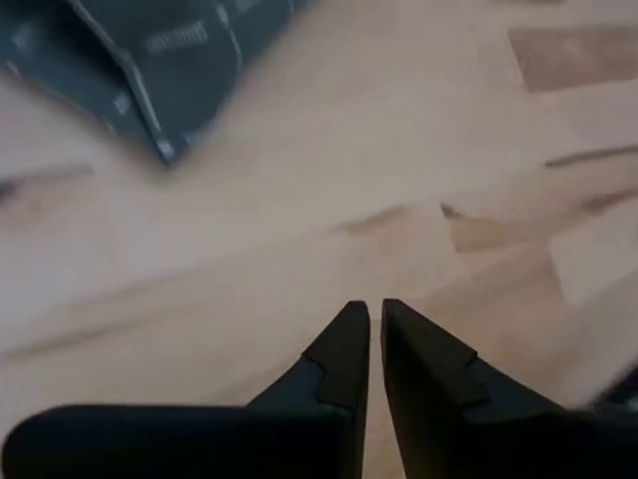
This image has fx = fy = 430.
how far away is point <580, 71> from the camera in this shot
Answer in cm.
32 cm.

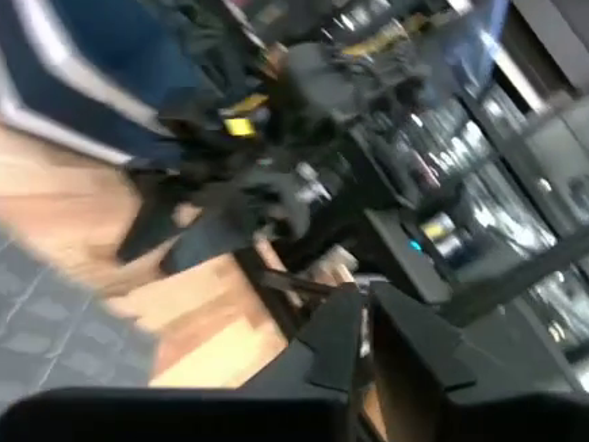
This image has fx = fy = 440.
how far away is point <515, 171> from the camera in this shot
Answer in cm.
225 cm.

